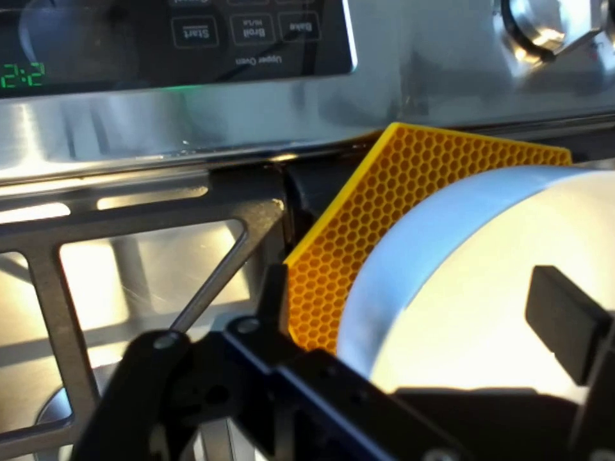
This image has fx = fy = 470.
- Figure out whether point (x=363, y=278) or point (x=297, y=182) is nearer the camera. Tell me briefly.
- Should be point (x=363, y=278).
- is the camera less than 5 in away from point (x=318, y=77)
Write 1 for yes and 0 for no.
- 0
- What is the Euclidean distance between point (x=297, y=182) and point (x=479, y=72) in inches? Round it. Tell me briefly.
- Just about 4 in.
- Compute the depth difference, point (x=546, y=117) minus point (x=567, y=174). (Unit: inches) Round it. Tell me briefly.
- 4 in.
